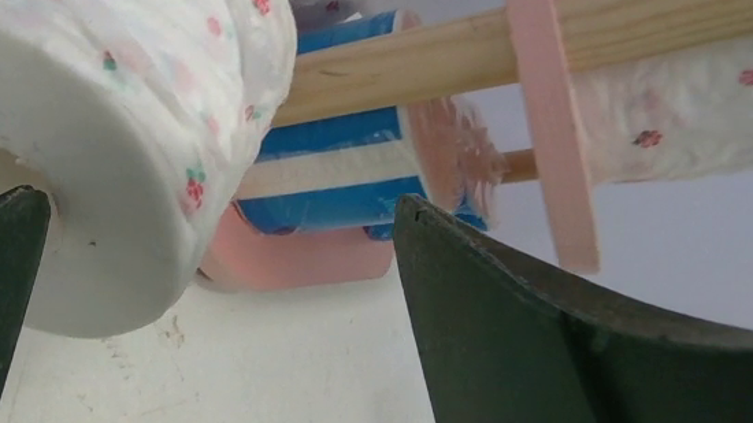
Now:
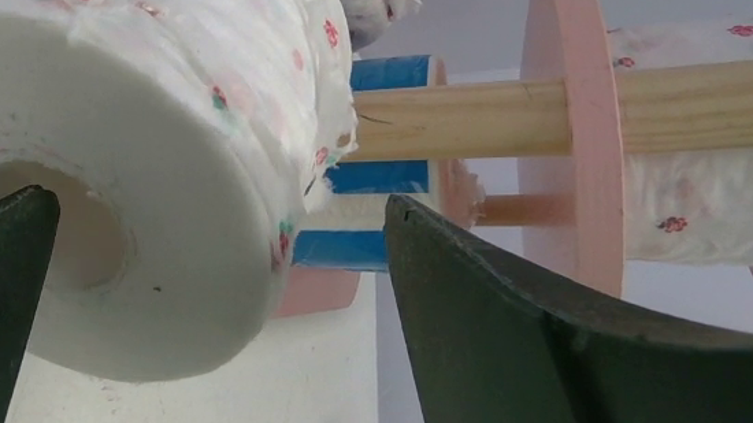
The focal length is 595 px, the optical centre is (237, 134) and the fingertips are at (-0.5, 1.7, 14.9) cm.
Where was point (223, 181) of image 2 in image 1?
[118, 134]
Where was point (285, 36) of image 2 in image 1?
[199, 5]
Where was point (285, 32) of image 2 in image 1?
[200, 1]
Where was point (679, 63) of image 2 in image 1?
out of view
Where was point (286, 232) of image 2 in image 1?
[198, 179]
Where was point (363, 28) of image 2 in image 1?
out of view
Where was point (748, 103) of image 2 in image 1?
[685, 1]
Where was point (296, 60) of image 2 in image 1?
[211, 26]
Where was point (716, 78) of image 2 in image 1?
out of view
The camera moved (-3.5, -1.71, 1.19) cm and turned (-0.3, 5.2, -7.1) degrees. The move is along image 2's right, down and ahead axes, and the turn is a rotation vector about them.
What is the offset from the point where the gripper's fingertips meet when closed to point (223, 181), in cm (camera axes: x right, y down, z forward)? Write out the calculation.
Match in image 1: (118, 134)
Lens distortion: small
Without the rotation = (118, 134) rotated by (0.3, -5.2, 7.1) degrees = (62, 112)
Disparity in x = 62 - 223 = -161 px
Pixels from centre = 62 - 237 = -175 px
Depth = (focal length * move right - pixels from centre * move ahead) / disparity = (595 * (-3.5) - (-175) * 1.19) / (-161) = (-2082.5 - (-208.25)) / (-161) = -1874.25 / (-161) = 11.6 cm
Right of the camera = (x - centre x) * depth / focal length = (223 - 237) * 11.6 / 595 = -0.3 cm
Down from the camera = (y - centre y) * depth / focal length = (181 - 134) * 11.6 / 595 = 0.9 cm
Offset = (right, down, depth) - fingertips = (-0.3, 0.9, 11.6) - (-0.5, 1.7, 14.9) = (0.2, -0.8, -3.3) cm
Between the fingers? no
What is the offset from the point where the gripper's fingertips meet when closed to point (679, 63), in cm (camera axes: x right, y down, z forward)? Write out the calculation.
Match in image 1: out of view, so can't triangulate
Depth ~ 23.1 cm
Right of the camera ~ 17.4 cm
Down from the camera ~ -2.8 cm
Offset = (right, down, depth) - fingertips = (17.4, -2.8, 23.1) - (-0.5, 1.7, 14.9) = (17.9, -4.5, 8.2) cm
Between the fingers? no
